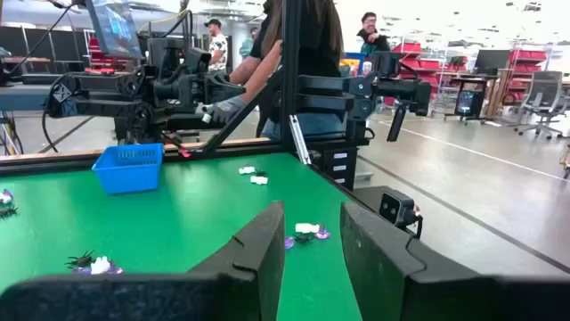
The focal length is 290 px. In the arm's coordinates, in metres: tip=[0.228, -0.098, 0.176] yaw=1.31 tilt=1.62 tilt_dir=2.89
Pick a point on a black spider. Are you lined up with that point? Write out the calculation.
Black spider: pixel (82, 262)
Spot straight below the gripper: below the image
Offset right in the image ≈ -0.258 m
Offset up in the image ≈ 0.200 m
Image right, in the arm's axes = (cos(yaw), sin(yaw)) = (cos(1.31), sin(1.31)) = (0.258, 0.966)
Image up, in the arm's axes = (-sin(yaw), cos(yaw)) = (-0.966, 0.258)
Move = offset right × image right + offset up × image up = -0.258 × (0.258, 0.966) + 0.200 × (-0.966, 0.258) = (-0.260, -0.198) m
Target = tip + move = (0.228, -0.098) + (-0.260, -0.198) = (-0.032, -0.296) m
Distance to move = √((-0.260)² + (-0.198)²) = 0.327 m
Lined up (within 0.02 m)? 0.327 ≥ 0.02, so no
